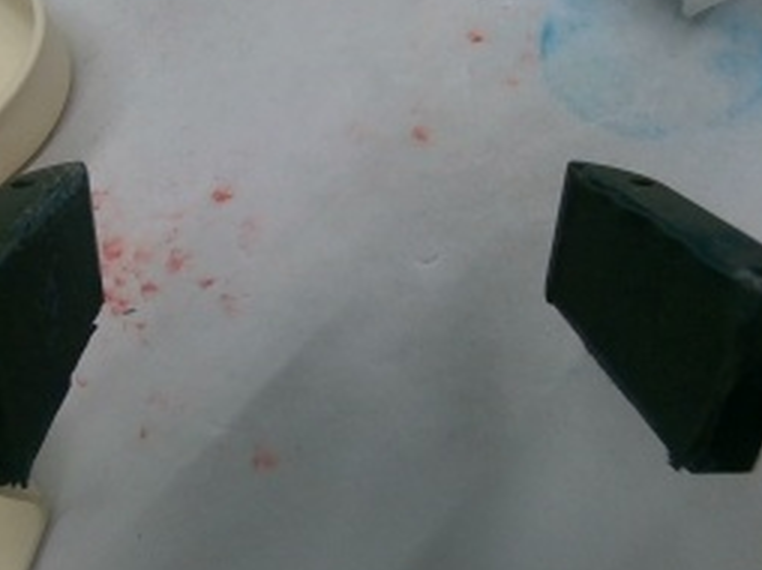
**Is the blue stain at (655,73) less wide than 110 millimetres?**
yep

**To sit in the horizontal centre of the image, should the blue stain move right or left?**
left

